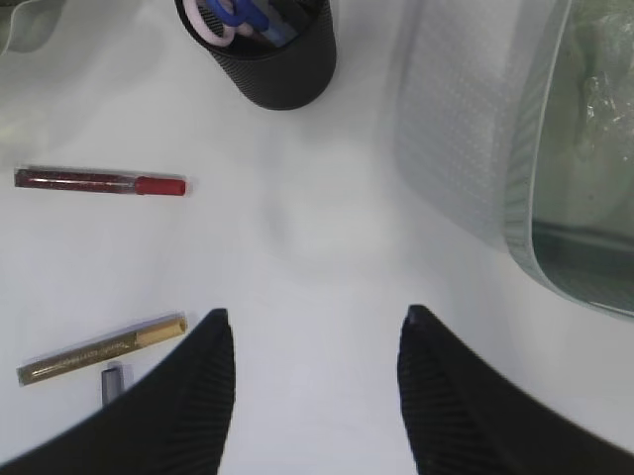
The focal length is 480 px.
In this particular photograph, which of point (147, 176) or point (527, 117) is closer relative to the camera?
point (527, 117)

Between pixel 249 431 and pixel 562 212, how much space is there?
0.873ft

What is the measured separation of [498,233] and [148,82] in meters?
0.280

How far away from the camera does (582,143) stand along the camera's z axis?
0.324 meters

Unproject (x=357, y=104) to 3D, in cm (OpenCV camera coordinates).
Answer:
(2.7, -8.3, 35.2)

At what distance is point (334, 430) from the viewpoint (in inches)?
13.55

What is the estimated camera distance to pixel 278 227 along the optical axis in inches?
13.96

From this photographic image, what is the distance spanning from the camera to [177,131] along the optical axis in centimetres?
36.6

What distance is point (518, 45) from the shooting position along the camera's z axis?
340 mm

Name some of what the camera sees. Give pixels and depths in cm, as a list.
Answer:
- basket [580, 158]: 32.5 cm
- holder [263, 59]: 25.6 cm

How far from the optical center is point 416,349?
102 millimetres

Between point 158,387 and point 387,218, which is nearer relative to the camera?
point 158,387

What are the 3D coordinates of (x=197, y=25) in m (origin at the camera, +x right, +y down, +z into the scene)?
(-0.063, -0.100, 0.253)

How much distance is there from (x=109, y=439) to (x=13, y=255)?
370 mm

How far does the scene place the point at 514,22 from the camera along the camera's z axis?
0.340 meters

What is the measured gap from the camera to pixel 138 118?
369 millimetres

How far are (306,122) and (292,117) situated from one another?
0.036 ft

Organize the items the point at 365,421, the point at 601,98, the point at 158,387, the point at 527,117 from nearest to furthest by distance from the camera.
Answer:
the point at 158,387, the point at 527,117, the point at 601,98, the point at 365,421
